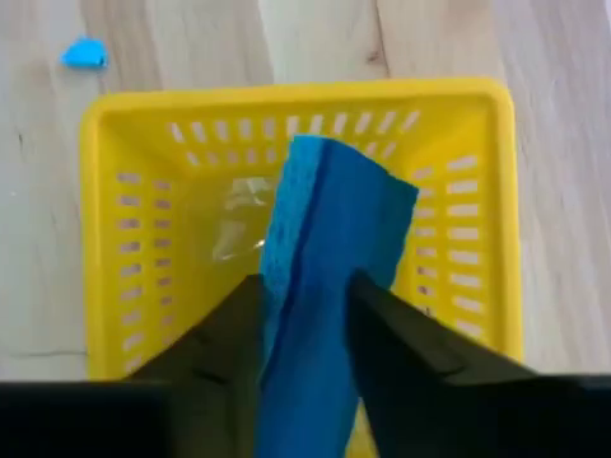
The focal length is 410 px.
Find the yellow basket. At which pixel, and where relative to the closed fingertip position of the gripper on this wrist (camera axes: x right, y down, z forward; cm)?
(127, 256), offset (-5.7, -0.9, 1.5)

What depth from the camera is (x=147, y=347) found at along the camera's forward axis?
0.443 feet

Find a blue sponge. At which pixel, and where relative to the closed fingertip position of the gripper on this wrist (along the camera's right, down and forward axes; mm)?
(315, 269), offset (1, -8, -12)

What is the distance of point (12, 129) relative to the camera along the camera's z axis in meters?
0.16

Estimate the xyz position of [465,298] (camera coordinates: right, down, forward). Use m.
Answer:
(0.050, 0.022, 0.135)

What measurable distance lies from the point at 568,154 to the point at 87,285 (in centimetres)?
18.8

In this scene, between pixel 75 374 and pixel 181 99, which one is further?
pixel 75 374

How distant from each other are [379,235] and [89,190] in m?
0.08

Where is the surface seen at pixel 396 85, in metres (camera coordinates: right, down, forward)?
(0.025, -0.040, 0.116)

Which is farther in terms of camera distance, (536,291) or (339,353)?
(536,291)

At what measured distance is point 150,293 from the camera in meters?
0.14

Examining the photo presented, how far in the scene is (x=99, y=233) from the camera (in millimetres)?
110

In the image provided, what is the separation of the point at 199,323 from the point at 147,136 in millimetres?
75

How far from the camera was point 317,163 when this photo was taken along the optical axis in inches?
3.80

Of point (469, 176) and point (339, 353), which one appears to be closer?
point (339, 353)

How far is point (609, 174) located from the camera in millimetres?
180

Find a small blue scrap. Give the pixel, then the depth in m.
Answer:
(84, 55), 0.160 m

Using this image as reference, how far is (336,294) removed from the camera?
0.10 meters

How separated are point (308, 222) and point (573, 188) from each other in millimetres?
138

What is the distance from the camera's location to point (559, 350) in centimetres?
18.1
